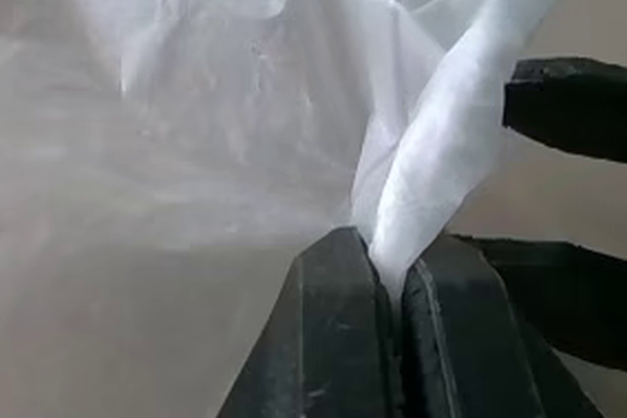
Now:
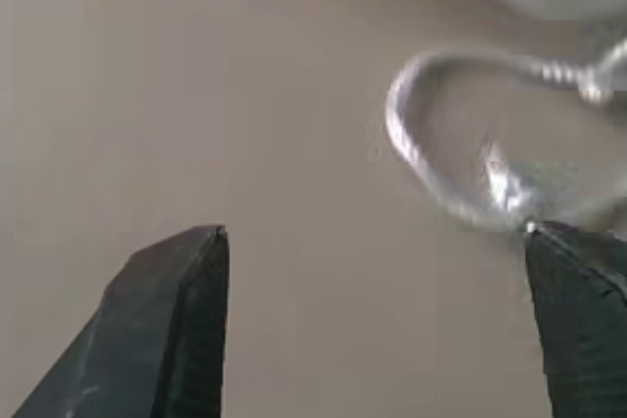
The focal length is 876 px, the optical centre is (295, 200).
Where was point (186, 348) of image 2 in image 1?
on the gripper
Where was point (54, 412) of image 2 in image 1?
on the gripper
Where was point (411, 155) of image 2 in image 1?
out of view
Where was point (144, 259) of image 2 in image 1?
on the gripper
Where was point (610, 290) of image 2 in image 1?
on the gripper
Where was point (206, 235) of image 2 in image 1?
on the gripper
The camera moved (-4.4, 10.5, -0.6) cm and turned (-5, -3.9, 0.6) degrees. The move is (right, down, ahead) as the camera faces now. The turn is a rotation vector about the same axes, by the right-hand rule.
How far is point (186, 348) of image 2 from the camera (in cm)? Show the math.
Match in image 1: it moves with the camera, so can't triangulate
Estimated depth: about 7.2 cm
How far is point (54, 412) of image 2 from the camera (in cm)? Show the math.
Match in image 1: it moves with the camera, so can't triangulate
Estimated depth: about 6.6 cm
